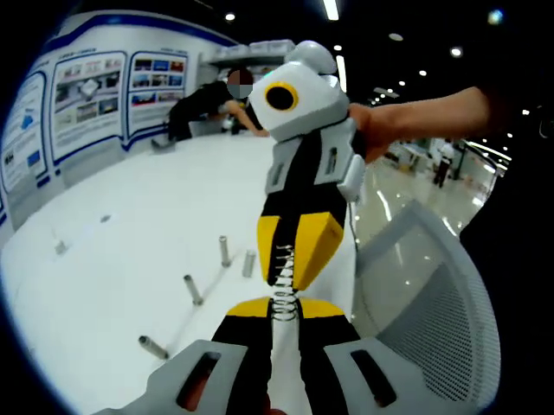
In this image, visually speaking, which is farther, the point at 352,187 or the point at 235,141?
the point at 235,141

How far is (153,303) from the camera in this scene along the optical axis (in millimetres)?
198

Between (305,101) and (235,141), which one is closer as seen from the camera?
(305,101)

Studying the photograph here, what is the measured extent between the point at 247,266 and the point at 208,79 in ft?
10.484

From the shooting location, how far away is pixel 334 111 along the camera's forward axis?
0.400 ft

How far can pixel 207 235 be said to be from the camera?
13.64 inches

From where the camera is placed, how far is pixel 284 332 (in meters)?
0.201

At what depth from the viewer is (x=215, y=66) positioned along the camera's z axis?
213.5 cm

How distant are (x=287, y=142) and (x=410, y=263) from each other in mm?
266

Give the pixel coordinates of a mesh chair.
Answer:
[433, 328]

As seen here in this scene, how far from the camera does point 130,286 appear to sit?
0.675 feet

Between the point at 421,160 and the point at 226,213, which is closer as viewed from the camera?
the point at 226,213

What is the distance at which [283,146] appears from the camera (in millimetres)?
166

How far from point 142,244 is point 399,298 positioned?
48.0 centimetres

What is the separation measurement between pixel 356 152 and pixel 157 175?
70.2 centimetres

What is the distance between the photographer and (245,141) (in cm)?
121.9

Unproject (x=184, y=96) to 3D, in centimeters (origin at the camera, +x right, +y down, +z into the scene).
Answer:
(-138.3, -168.1, 202.5)

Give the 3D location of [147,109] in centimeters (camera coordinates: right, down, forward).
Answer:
(-163.0, -126.4, 156.2)
